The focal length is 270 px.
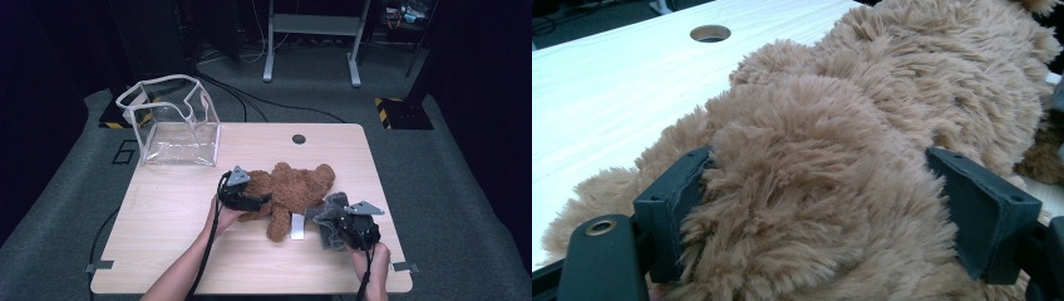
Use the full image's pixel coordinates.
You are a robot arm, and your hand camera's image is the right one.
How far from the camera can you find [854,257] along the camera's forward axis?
0.067m

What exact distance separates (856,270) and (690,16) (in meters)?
0.403

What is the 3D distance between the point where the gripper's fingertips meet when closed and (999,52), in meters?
0.123

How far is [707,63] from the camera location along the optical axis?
0.294 m

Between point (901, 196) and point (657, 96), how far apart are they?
0.808 feet

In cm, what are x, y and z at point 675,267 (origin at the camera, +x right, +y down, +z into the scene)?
(-3.1, 3.0, 6.9)

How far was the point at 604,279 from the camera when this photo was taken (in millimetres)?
47

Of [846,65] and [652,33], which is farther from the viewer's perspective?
[652,33]

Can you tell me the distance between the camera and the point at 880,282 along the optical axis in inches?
2.62

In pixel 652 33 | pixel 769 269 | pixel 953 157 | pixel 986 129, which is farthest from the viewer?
pixel 652 33

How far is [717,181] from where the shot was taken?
7.6cm

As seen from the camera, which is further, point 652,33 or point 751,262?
point 652,33

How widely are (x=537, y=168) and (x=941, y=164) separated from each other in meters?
0.253

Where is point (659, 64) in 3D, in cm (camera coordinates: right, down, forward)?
(-14.7, -9.1, 28.7)

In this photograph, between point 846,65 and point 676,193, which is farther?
point 846,65

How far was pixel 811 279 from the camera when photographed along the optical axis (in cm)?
6.3

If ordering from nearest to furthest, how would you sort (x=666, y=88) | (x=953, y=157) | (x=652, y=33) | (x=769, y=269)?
(x=769, y=269)
(x=953, y=157)
(x=666, y=88)
(x=652, y=33)

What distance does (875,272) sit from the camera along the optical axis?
0.067 metres

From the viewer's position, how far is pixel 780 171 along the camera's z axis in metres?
0.074

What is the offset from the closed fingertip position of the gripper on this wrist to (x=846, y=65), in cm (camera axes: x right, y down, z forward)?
(1.1, -4.4, 0.5)

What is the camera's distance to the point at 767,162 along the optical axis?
7.5 cm

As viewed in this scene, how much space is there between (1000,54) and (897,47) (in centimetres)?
6.7

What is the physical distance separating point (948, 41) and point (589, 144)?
25.2cm

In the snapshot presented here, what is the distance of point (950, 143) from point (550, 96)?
0.318 metres

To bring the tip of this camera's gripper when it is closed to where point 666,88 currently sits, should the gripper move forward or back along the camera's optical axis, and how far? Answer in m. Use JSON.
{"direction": "forward", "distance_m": 0.147}

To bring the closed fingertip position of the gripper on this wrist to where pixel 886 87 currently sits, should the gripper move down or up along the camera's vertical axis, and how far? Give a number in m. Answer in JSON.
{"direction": "up", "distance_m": 0.031}

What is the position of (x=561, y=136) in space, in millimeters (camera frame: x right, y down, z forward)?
(-187, -12, 213)
